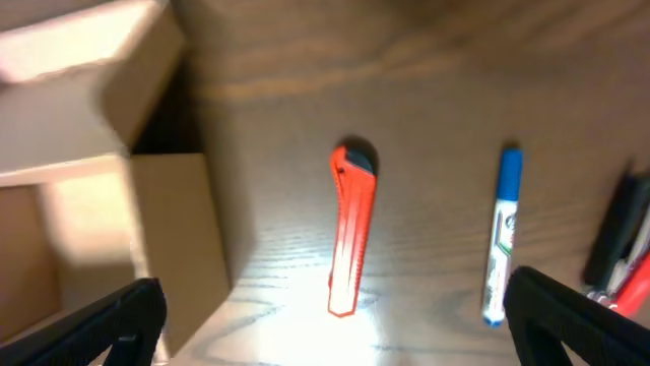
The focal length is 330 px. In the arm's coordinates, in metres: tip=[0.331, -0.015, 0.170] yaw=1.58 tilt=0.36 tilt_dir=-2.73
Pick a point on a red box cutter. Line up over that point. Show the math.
Red box cutter: pixel (355, 178)
Going straight down, the gripper lands at: (354, 205)
Offset right in the image ~ 0.001 m
Offset up in the image ~ 0.021 m
Image right, in the arm's axes = (cos(yaw), sin(yaw)) = (cos(1.58), sin(1.58)) = (-0.009, 1.000)
Image up, in the arm's axes = (-sin(yaw), cos(yaw)) = (-1.000, -0.009)
Move = offset right * image right + offset up * image up = 0.001 * (-0.009, 1.000) + 0.021 * (-1.000, -0.009) = (-0.021, 0.001) m
Goal = tip + move = (0.331, -0.015) + (-0.021, 0.001) = (0.310, -0.014) m
Length of the move = sqrt((-0.021)**2 + 0.001**2) = 0.021 m
Already lined up (within 0.02 m)? 0.021 >= 0.02, so no
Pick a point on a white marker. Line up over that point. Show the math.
White marker: pixel (504, 223)
Going straight down, the gripper lands at: (354, 205)
Offset right in the image ~ 0.111 m
Offset up in the image ~ -0.010 m
Image right, in the arm's axes = (cos(yaw), sin(yaw)) = (cos(1.58), sin(1.58)) = (-0.009, 1.000)
Image up, in the arm's axes = (-sin(yaw), cos(yaw)) = (-1.000, -0.009)
Move = offset right * image right + offset up * image up = 0.111 * (-0.009, 1.000) + (-0.010) * (-1.000, -0.009) = (0.009, 0.111) m
Goal = tip + move = (0.331, -0.015) + (0.009, 0.111) = (0.340, 0.096) m
Length of the move = sqrt(0.009**2 + 0.111**2) = 0.111 m
Already lined up (within 0.02 m)? 0.111 >= 0.02, so no
